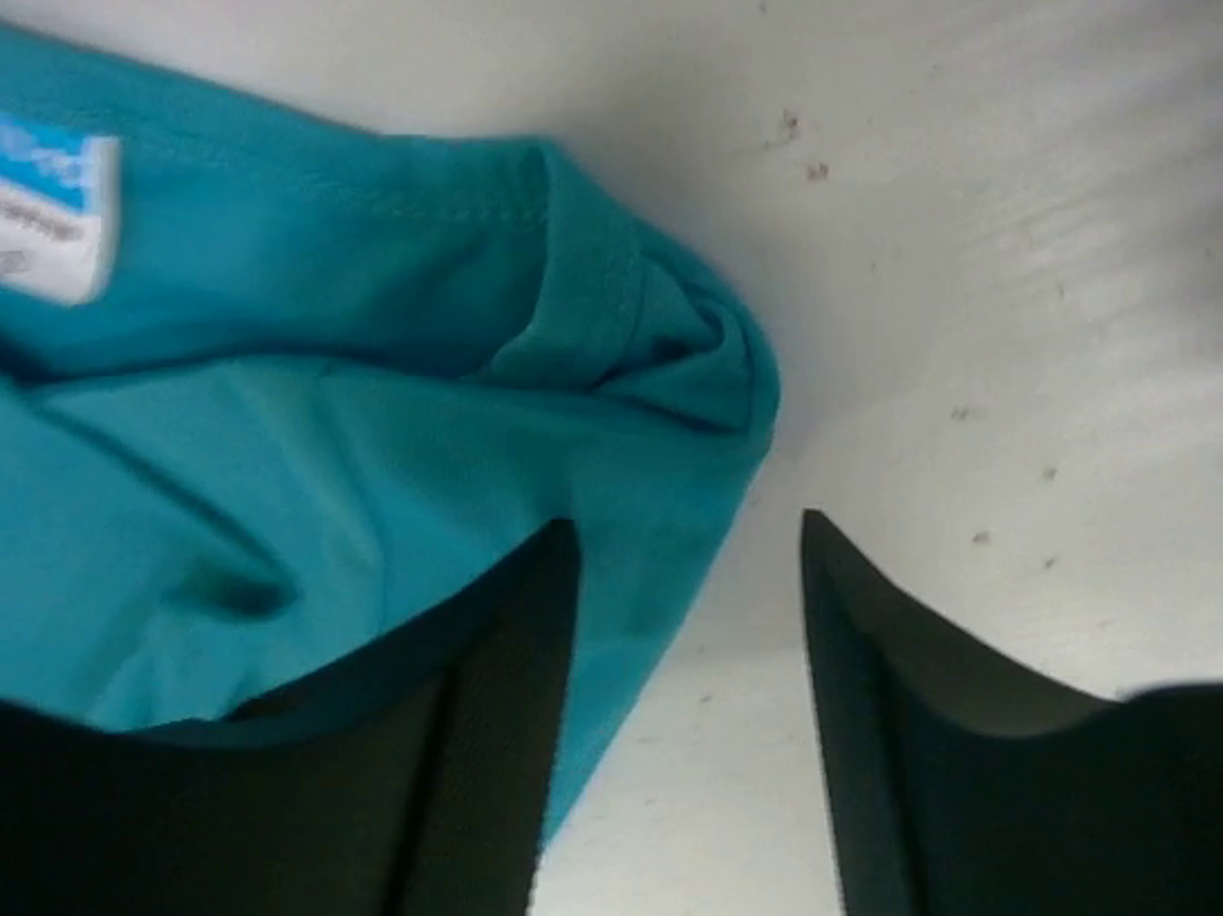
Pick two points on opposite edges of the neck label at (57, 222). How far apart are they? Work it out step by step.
Physical span: about 2.8 cm
Edges: (57, 128), (57, 303)
Apparent span = 303 - 128 = 175 px
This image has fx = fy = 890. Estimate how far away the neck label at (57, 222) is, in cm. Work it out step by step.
Distance = focal length * physical span / apparent span = 890 * 2.8 / 175 = 14.2 cm
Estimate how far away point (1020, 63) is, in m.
0.118
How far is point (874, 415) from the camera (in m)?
0.155
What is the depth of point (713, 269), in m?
0.141
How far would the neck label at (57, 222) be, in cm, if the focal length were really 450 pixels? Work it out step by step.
Distance = focal length * physical span / apparent span = 450 * 2.8 / 175 = 7.2 cm
